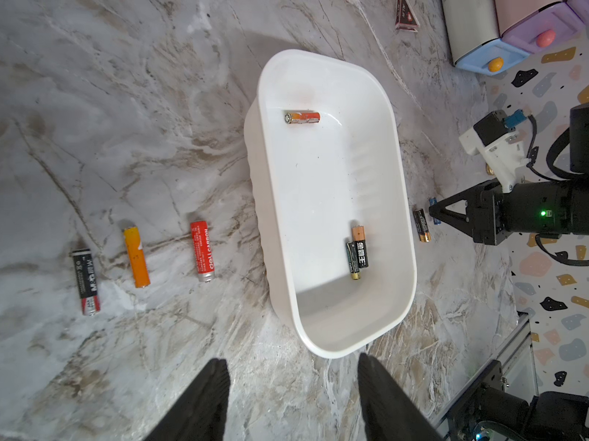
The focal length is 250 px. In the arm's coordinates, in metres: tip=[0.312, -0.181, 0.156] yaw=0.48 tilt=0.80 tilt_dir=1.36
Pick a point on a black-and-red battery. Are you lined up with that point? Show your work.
Black-and-red battery: at (86, 280)
Where the gripper would land, going straight down: (203, 309)
Error right in the picture ≈ -0.080 m
Error up in the picture ≈ 0.027 m
Picture right, in the arm's axes = (cos(yaw), sin(yaw)) = (cos(0.48), sin(0.48)) = (0.887, 0.462)
Picture up, in the arm's axes = (-sin(yaw), cos(yaw)) = (-0.462, 0.887)
Move = error right × picture right + error up × picture up = -0.080 × (0.887, 0.462) + 0.027 × (-0.462, 0.887) = (-0.083, -0.013) m
Target = tip + move = (0.312, -0.181) + (-0.083, -0.013) = (0.229, -0.194) m
Length of the move = √((-0.083)² + (-0.013)²) = 0.084 m
Lined up (within 0.02 m)? 0.084 ≥ 0.02, so no
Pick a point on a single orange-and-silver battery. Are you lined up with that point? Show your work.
Single orange-and-silver battery: at (301, 117)
Where the gripper would land, going straight down: (203, 309)
Error right in the picture ≈ 0.093 m
Error up in the picture ≈ 0.186 m
Picture right, in the arm's axes = (cos(yaw), sin(yaw)) = (cos(0.48), sin(0.48)) = (0.887, 0.462)
Picture up, in the arm's axes = (-sin(yaw), cos(yaw)) = (-0.462, 0.887)
Move = error right × picture right + error up × picture up = 0.093 × (0.887, 0.462) + 0.186 × (-0.462, 0.887) = (-0.003, 0.208) m
Target = tip + move = (0.312, -0.181) + (-0.003, 0.208) = (0.309, 0.027) m
Length of the move = √((-0.003)² + 0.208²) = 0.208 m
Lined up (within 0.02 m)? 0.208 ≥ 0.02, so no
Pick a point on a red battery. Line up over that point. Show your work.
Red battery: at (201, 252)
Where the gripper would land, going straight down: (203, 309)
Error right in the picture ≈ -0.006 m
Error up in the picture ≈ 0.046 m
Picture right, in the arm's axes = (cos(yaw), sin(yaw)) = (cos(0.48), sin(0.48)) = (0.887, 0.462)
Picture up, in the arm's axes = (-sin(yaw), cos(yaw)) = (-0.462, 0.887)
Move = error right × picture right + error up × picture up = -0.006 × (0.887, 0.462) + 0.046 × (-0.462, 0.887) = (-0.027, 0.038) m
Target = tip + move = (0.312, -0.181) + (-0.027, 0.038) = (0.285, -0.143) m
Length of the move = √((-0.027)² + 0.038²) = 0.047 m
Lined up before moving (within 0.02 m)? 0.047 ≥ 0.02, so no
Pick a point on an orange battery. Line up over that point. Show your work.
Orange battery: at (136, 257)
Where the gripper would land, going straight down: (203, 309)
Error right in the picture ≈ -0.051 m
Error up in the picture ≈ 0.042 m
Picture right, in the arm's axes = (cos(yaw), sin(yaw)) = (cos(0.48), sin(0.48)) = (0.887, 0.462)
Picture up, in the arm's axes = (-sin(yaw), cos(yaw)) = (-0.462, 0.887)
Move = error right × picture right + error up × picture up = -0.051 × (0.887, 0.462) + 0.042 × (-0.462, 0.887) = (-0.065, 0.014) m
Target = tip + move = (0.312, -0.181) + (-0.065, 0.014) = (0.247, -0.167) m
Length of the move = √((-0.065)² + 0.014²) = 0.066 m
Lined up before moving (within 0.02 m)? 0.066 ≥ 0.02, so no
